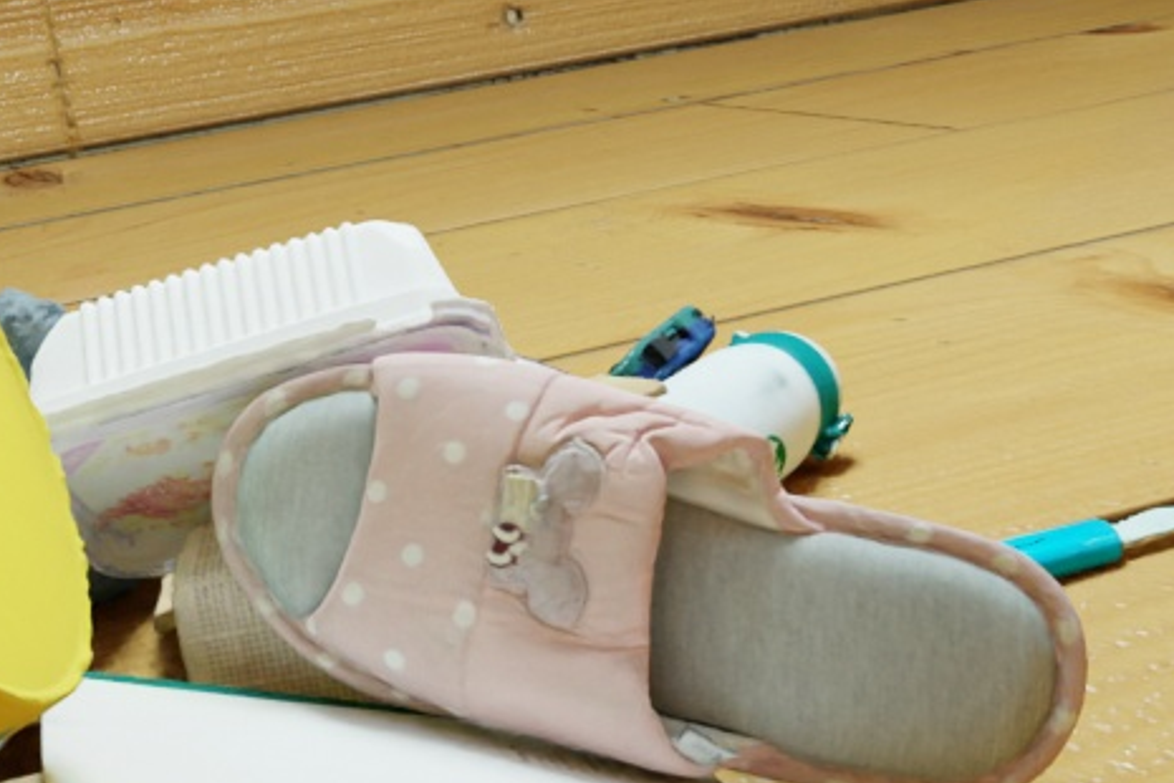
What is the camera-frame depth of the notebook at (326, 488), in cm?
93.0
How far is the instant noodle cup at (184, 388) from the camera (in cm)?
80.6
